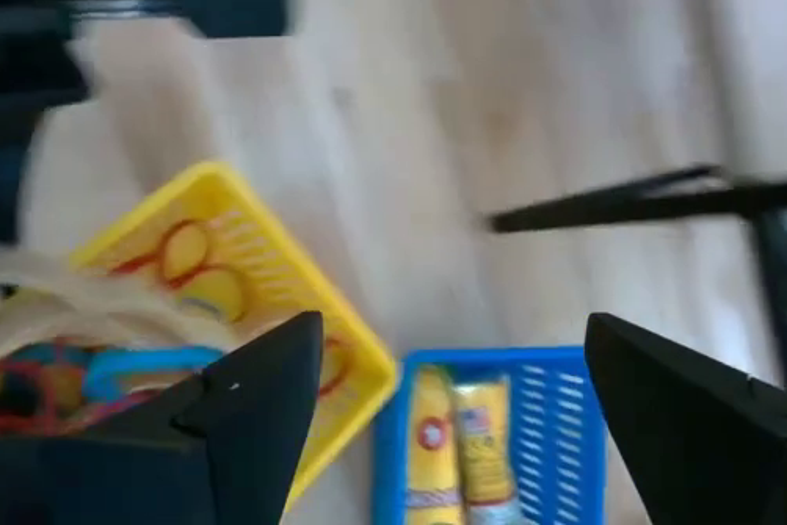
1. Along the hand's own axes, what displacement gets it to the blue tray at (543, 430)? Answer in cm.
right by 6.2 cm, down by 13.4 cm and forward by 12.5 cm
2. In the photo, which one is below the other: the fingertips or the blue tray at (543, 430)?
the blue tray at (543, 430)
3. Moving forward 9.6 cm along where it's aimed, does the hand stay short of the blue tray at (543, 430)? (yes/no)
yes
